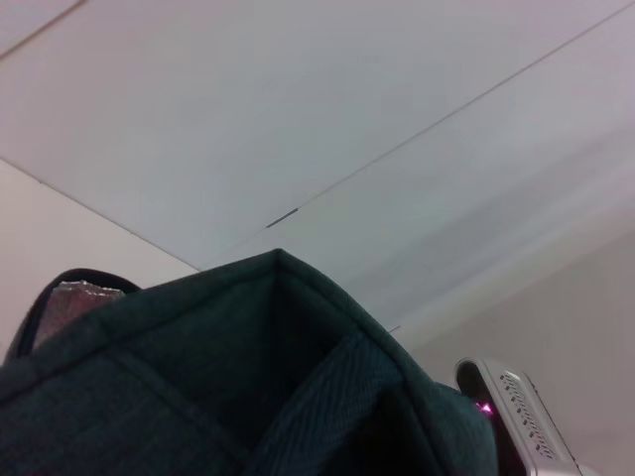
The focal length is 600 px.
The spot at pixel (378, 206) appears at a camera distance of 806 millimeters.
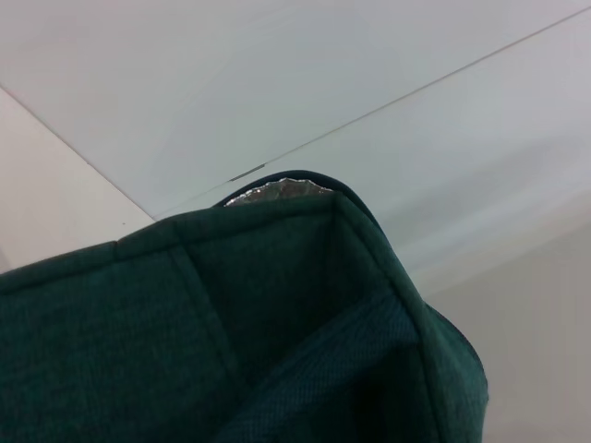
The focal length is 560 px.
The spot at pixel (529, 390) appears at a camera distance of 1531 millimeters.
